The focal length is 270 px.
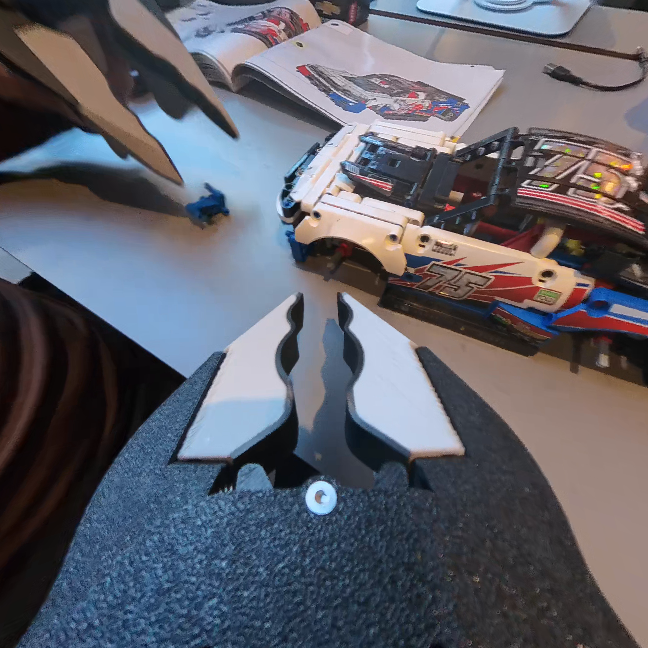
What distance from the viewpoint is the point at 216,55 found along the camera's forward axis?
1.027 feet

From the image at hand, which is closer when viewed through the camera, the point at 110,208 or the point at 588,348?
the point at 588,348

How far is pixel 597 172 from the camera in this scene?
0.136 meters

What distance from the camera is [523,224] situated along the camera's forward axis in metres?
0.151

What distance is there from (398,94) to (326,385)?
341 millimetres

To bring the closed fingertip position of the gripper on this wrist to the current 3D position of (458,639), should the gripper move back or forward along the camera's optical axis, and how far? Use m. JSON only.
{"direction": "back", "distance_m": 0.116}

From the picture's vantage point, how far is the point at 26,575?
0.181m

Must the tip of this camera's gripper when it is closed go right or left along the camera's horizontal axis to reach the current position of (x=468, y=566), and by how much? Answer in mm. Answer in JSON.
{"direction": "right", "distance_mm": 24}

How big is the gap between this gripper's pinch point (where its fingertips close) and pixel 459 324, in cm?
9.1

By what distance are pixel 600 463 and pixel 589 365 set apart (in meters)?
0.055

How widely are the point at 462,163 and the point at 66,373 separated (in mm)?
336

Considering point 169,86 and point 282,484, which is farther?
point 169,86

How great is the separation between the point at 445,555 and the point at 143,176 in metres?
0.340

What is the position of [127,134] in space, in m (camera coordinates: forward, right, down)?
(0.176, -0.127, -0.123)

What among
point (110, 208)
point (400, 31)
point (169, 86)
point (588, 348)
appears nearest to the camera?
point (588, 348)

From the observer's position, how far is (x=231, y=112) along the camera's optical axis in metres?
0.307

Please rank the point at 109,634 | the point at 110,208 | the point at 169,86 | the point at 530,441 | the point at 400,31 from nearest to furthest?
the point at 109,634 < the point at 530,441 < the point at 169,86 < the point at 110,208 < the point at 400,31

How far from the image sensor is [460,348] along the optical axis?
0.172 m

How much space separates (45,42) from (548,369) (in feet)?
1.151

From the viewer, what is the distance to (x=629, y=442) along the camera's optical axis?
14.4 cm

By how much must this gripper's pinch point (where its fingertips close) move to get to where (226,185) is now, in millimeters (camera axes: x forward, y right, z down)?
(98, -90, -114)

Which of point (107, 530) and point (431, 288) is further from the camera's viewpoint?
point (431, 288)

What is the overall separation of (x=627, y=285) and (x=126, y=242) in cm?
32.5

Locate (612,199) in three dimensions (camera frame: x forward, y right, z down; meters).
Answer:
(0.128, 0.136, -0.059)

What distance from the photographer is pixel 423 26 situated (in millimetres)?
401

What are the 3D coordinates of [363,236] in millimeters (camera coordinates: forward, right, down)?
(158, 23, -51)

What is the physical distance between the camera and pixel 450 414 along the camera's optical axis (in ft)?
0.240
